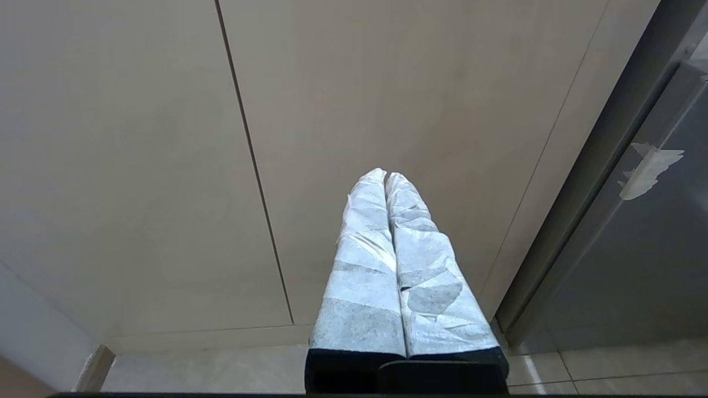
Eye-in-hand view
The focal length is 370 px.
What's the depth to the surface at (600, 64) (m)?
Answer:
0.419 metres
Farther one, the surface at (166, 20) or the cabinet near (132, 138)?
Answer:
the cabinet near (132, 138)
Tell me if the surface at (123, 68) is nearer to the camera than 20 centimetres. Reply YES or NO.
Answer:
NO
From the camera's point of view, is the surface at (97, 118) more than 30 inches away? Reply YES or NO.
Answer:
NO
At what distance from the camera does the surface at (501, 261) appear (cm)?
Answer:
68.8 centimetres
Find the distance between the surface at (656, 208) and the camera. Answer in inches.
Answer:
19.5 inches
